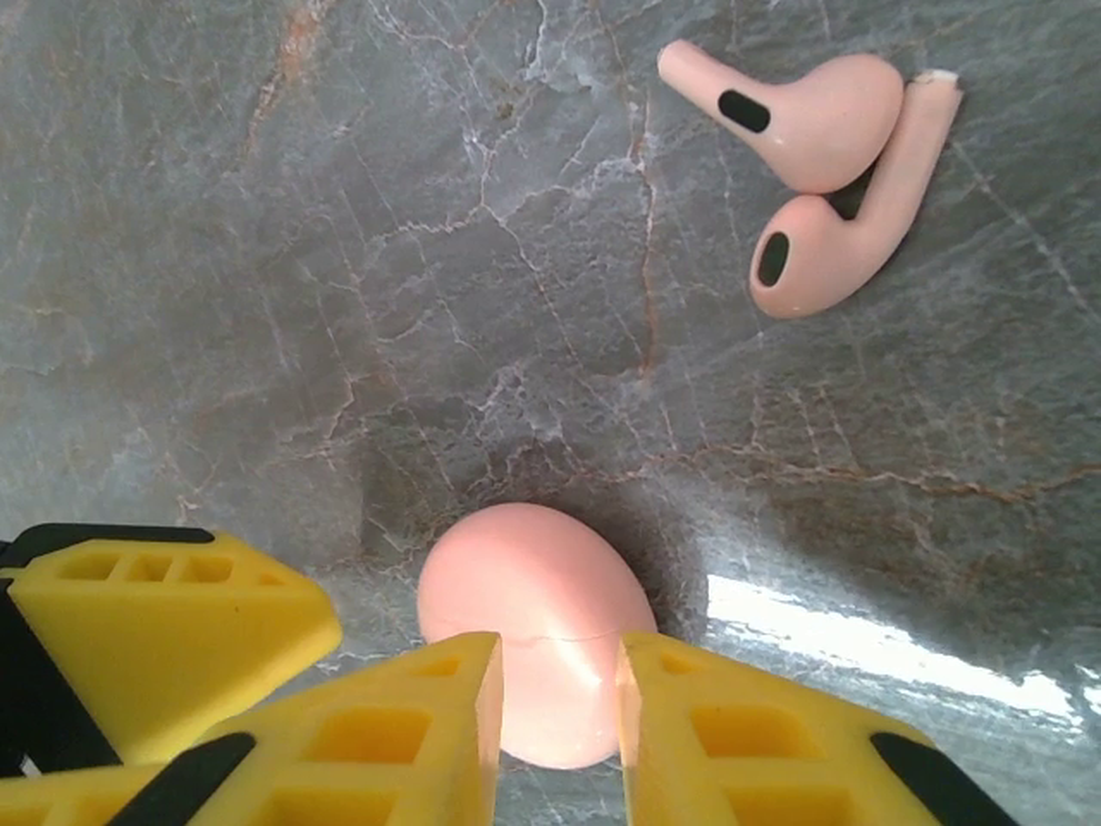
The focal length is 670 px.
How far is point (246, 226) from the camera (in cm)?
16.4
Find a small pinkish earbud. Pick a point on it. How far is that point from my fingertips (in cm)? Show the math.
Where the fingertips would meet: pixel (560, 660), depth ≈ 9.3 cm
Small pinkish earbud: pixel (816, 257), depth ≈ 8.0 cm
Forward = object depth − fingertip depth = 8.0 − 9.3 = -1.3 cm
Right of the fingertips ≈ 3.0 cm
Down from the fingertips ≈ -5.3 cm
Distance = √(forward² + right² + down²) = √((-1.3)² + 3.0² + (-5.3)²) = 6.2 cm
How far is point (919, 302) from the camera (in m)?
0.09
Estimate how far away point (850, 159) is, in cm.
7.8
